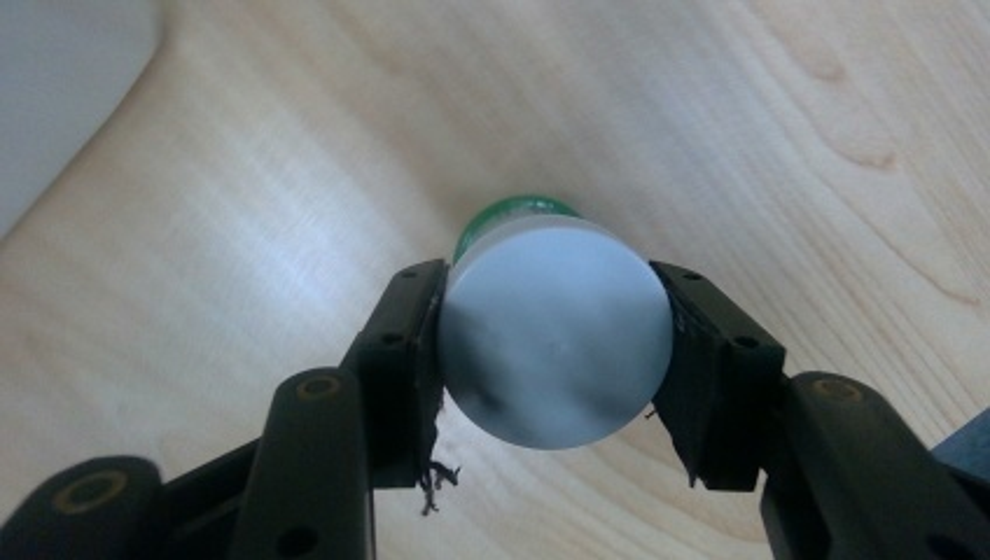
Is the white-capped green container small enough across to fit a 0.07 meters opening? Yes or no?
yes
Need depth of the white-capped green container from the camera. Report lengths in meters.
0.082
